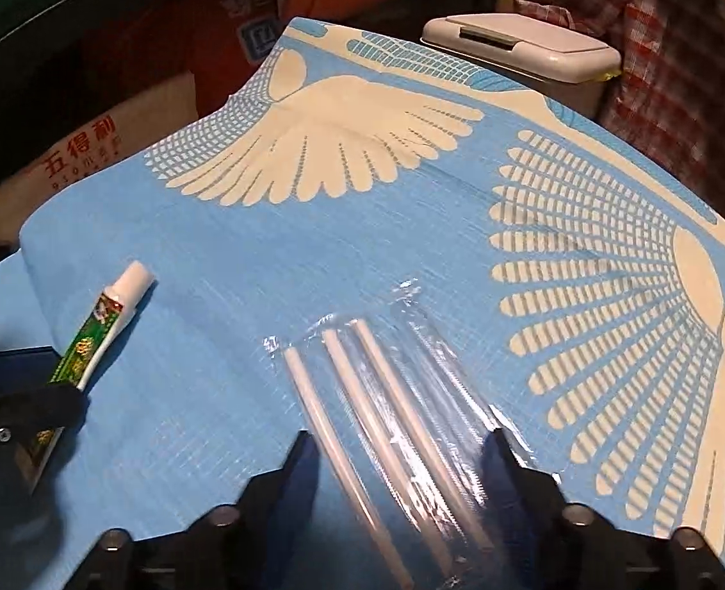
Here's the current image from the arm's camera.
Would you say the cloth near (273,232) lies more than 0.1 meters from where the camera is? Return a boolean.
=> True
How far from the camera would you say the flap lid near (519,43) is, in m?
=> Approx. 0.319 meters
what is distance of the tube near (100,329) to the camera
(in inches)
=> Approx. 5.3 inches
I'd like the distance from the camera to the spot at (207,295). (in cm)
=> Approx. 15.4 centimeters
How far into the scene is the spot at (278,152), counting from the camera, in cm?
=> Approx. 21.4 centimeters
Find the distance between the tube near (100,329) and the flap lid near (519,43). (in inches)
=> Approx. 16.4 inches
